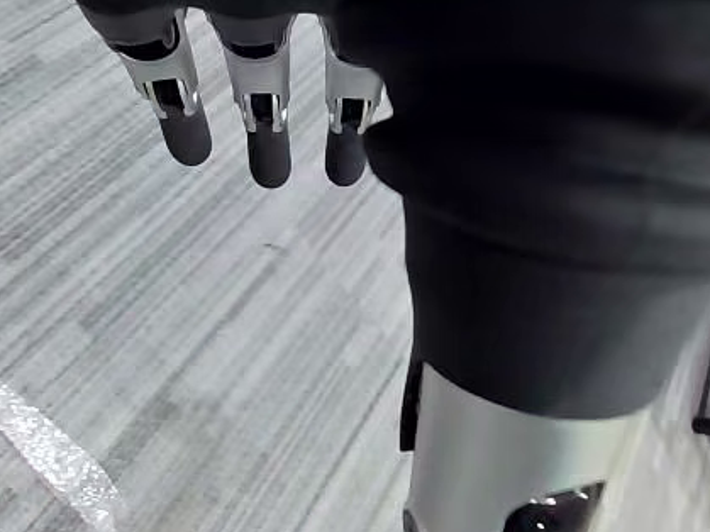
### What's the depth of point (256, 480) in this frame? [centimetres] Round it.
68

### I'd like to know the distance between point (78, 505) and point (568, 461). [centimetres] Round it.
63

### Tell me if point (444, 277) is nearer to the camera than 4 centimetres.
nope

